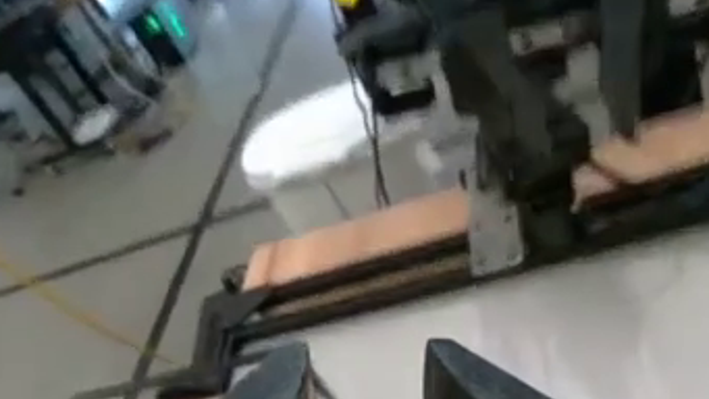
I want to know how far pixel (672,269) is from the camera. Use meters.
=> 0.602 m
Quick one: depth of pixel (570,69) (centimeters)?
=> 34.7 cm
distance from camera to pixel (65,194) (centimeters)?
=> 396.6 cm
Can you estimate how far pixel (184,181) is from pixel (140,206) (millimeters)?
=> 266 mm
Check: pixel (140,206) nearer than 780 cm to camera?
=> yes
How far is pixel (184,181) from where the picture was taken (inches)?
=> 131.8 in
